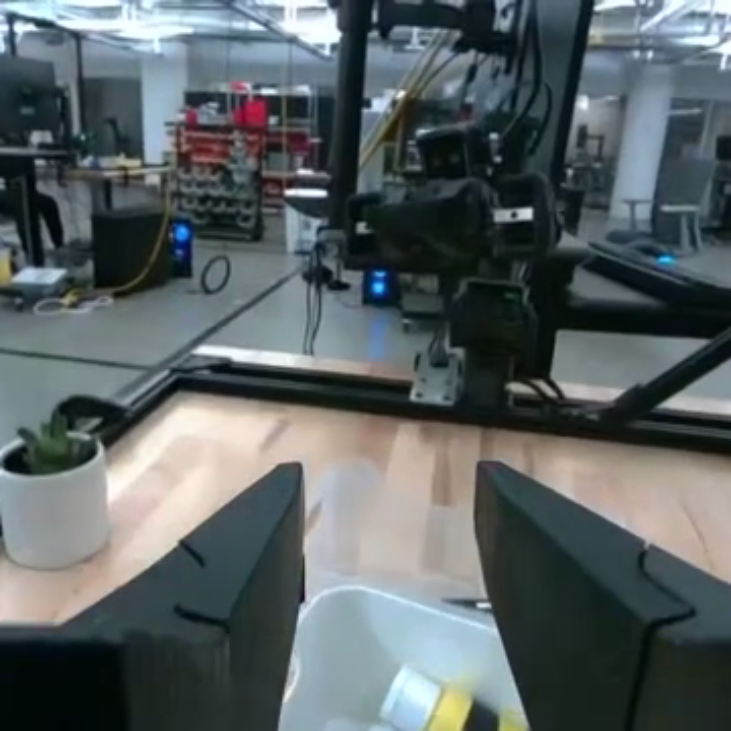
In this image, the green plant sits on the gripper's left.
